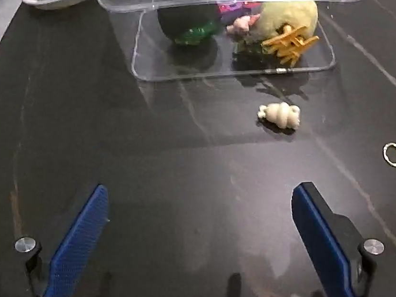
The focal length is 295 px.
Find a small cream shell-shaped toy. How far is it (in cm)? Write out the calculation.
Position in the image: (280, 116)
Opposite edges: (259, 108), (300, 121)
Size in the image = √((300 − 259)² + (121 − 108)²) = 43 px
True size ≈ 3.7 cm
Distance = focal length × true size ÷ size in the image = 295 × 3.7 ÷ 43 = 25.4 cm
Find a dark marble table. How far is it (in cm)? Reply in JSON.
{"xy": [151, 148], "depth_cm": 24.5}
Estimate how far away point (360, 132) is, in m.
0.237
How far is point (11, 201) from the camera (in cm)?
21.9
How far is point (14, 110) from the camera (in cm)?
28.2
